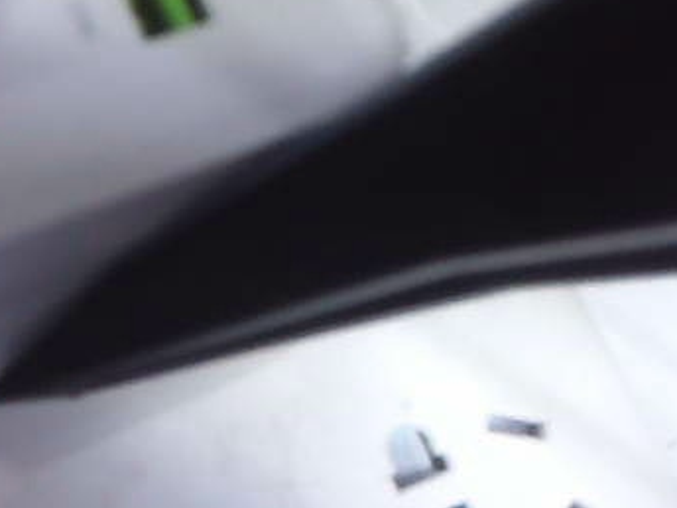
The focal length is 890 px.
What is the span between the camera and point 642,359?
151 mm

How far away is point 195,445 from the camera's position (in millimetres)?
128

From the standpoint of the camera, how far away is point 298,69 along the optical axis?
55mm

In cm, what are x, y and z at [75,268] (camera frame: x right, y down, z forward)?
(-1.8, 0.1, 6.0)

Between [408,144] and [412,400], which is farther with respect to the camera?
[412,400]

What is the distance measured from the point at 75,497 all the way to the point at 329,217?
3.48 inches

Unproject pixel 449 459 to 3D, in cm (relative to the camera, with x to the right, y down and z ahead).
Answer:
(1.6, 3.0, 13.3)

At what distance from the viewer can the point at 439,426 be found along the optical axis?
13.5 centimetres

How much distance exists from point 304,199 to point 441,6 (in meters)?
0.123

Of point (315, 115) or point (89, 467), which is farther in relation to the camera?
point (89, 467)

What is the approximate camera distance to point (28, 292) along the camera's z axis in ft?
0.201

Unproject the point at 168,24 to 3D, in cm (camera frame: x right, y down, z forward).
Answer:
(-1.1, -1.4, 5.4)

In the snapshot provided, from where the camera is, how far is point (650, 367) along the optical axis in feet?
0.495

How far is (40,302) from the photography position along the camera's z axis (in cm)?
6.4

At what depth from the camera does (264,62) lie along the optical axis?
0.180ft

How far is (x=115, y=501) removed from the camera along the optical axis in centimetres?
12.7

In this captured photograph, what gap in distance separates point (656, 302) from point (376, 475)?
2.32 inches

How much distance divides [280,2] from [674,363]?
11.8 cm

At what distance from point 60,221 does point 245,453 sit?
8.2 cm
